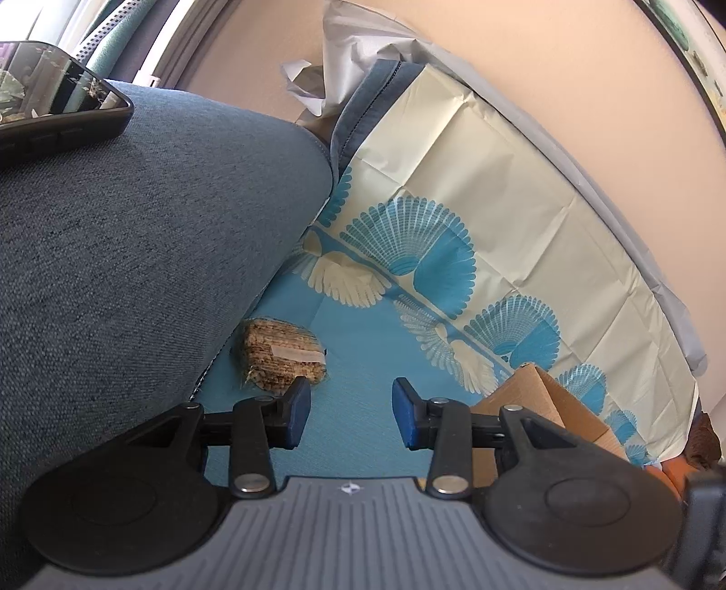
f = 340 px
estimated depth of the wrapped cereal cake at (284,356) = 28.8 cm
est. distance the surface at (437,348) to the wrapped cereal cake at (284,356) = 34.8 cm
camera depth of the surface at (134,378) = 7.8 cm
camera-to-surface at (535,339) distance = 65.9 cm
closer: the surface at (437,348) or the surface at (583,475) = the surface at (583,475)
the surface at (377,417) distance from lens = 33.9 cm
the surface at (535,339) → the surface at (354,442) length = 54.3 cm
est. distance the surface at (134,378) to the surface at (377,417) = 29.2 cm
